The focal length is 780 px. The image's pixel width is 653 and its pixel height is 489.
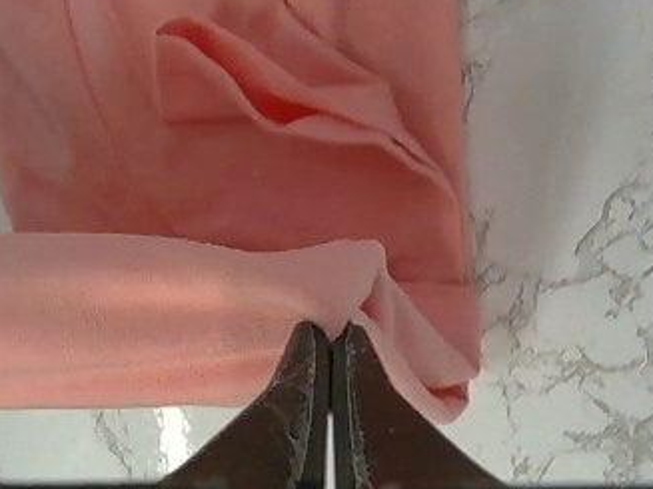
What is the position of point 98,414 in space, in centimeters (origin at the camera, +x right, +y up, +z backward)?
(-11.5, -8.6, -39.8)

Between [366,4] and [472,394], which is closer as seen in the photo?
[366,4]

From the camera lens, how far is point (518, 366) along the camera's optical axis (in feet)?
0.980

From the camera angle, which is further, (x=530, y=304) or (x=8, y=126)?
(x=8, y=126)

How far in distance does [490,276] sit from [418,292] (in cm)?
2.8

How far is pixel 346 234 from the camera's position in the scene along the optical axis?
29.1 centimetres

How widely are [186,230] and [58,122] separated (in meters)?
0.067

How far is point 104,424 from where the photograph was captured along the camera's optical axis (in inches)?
15.68

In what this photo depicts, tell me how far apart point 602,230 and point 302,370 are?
18.2cm

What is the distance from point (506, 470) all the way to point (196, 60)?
202mm

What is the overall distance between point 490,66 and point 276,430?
0.644ft

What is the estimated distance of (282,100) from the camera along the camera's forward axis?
0.270 m

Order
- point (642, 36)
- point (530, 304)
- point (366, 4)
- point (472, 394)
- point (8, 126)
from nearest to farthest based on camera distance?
point (642, 36) → point (366, 4) → point (530, 304) → point (472, 394) → point (8, 126)

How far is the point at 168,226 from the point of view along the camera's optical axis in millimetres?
316

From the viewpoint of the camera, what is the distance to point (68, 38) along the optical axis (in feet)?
0.975

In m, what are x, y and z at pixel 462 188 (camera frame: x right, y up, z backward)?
(0.048, 0.020, -0.274)

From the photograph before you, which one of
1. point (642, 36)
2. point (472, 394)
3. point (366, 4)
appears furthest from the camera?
point (472, 394)

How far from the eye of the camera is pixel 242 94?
10.83 inches

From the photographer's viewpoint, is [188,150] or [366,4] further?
[188,150]

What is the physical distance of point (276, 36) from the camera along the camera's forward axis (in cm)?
27.3

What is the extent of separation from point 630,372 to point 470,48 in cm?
13.1

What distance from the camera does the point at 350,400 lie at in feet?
0.346

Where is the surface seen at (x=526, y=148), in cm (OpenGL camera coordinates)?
(6.9, 3.3, -26.7)
